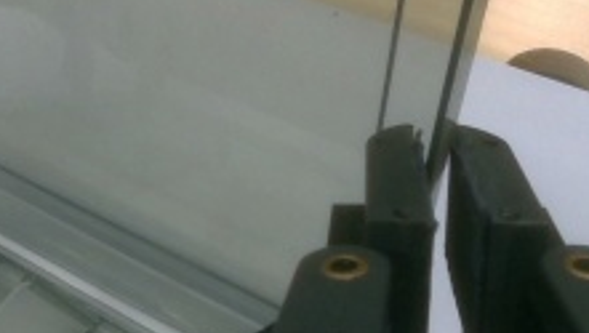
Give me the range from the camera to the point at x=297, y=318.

Roughly 0.063m.

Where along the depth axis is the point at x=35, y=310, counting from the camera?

The depth is 0.205m.

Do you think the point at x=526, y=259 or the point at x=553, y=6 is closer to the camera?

The point at x=526, y=259 is nearer the lens.

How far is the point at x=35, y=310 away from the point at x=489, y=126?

About 0.174m apart.

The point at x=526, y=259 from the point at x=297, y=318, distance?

~0.032m

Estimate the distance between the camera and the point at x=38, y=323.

About 0.202m.

